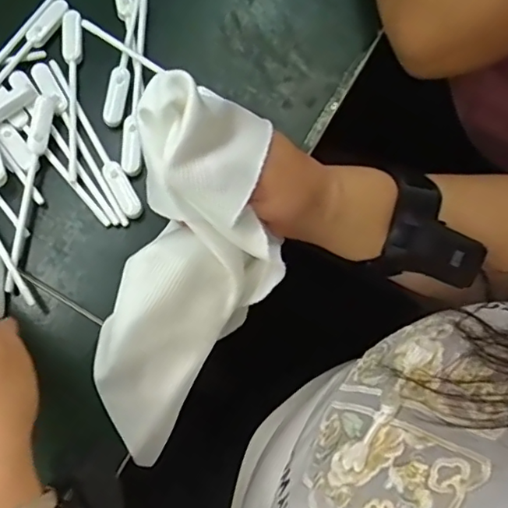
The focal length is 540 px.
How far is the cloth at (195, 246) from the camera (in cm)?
33.9
